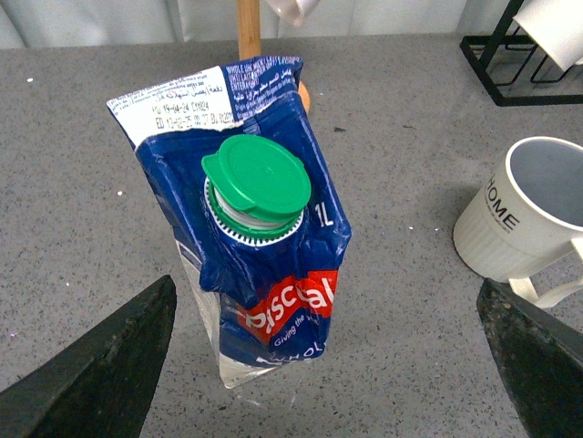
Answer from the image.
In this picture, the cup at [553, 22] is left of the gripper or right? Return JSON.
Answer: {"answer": "right"}
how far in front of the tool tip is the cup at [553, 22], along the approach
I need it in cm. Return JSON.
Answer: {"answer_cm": 33.3}
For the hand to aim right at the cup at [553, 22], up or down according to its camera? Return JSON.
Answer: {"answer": "up"}
